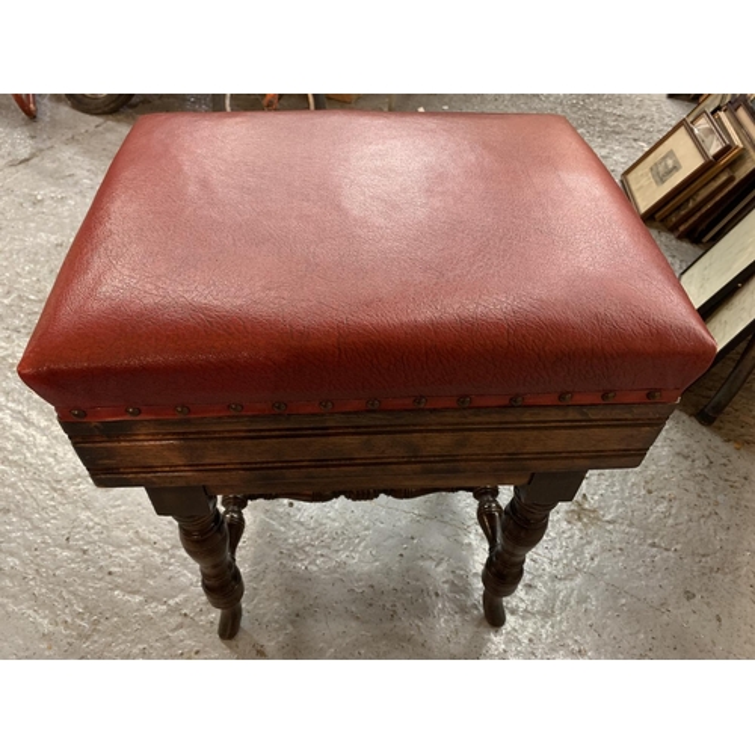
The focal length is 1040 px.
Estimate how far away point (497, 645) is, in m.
1.151
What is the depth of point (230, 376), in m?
0.815
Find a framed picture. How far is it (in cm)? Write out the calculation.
Position in the image: (665, 169)
Edges: (631, 203), (696, 138)
Span in pixels = √((696 - 631)² + (203 - 138)²) = 92 px
Physical span ≈ 15.0 cm
Depth = focal length · physical span / span in pixels = 1040 · 15.0 / 92 = 169.6 cm
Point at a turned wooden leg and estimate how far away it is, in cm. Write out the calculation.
Position in the image: (517, 532)
Edges: (485, 616), (545, 473)
Span in pixels = √((545 - 485)² + (616 - 473)²) = 155 px
Physical span ≈ 15.4 cm
Depth = focal length · physical span / span in pixels = 1040 · 15.4 / 155 = 103.3 cm
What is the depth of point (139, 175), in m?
0.924
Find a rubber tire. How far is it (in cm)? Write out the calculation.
Position in the image: (98, 103)
Edges: (71, 103), (132, 98)
Span in pixels = √((132 - 71)² + (103 - 98)²) = 61 px
Physical span ≈ 11.2 cm
Depth = focal length · physical span / span in pixels = 1040 · 11.2 / 61 = 191.0 cm
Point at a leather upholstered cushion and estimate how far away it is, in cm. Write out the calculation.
Position in the image: (358, 275)
Edges: (56, 281), (672, 275)
Span in pixels = √((672 - 56)² + (281 - 275)²) = 616 px
Physical span ≈ 50.2 cm
Depth = focal length · physical span / span in pixels = 1040 · 50.2 / 616 = 84.8 cm
